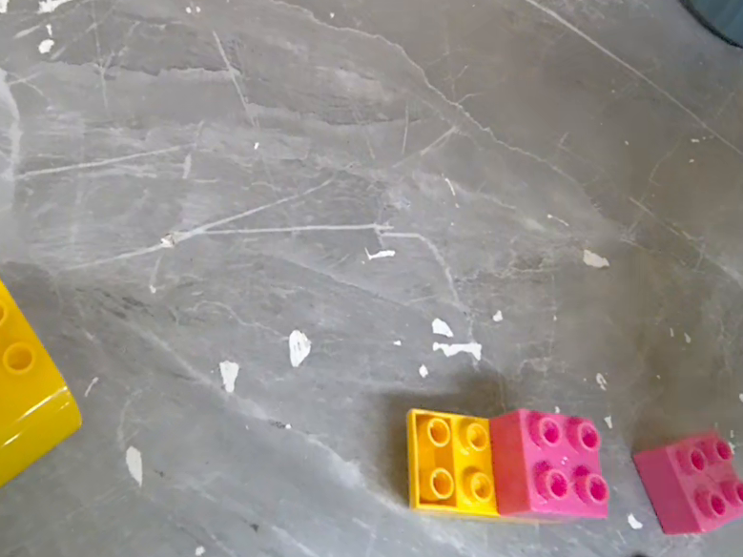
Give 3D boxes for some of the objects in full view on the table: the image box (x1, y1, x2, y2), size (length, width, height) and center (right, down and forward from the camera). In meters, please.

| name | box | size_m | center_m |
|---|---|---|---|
| pink toy block | [490, 410, 609, 519] | [0.033, 0.031, 0.043] | [0.056, 0.064, 0.250] |
| yellow toy block | [407, 410, 499, 518] | [0.032, 0.027, 0.023] | [0.026, 0.063, 0.247] |

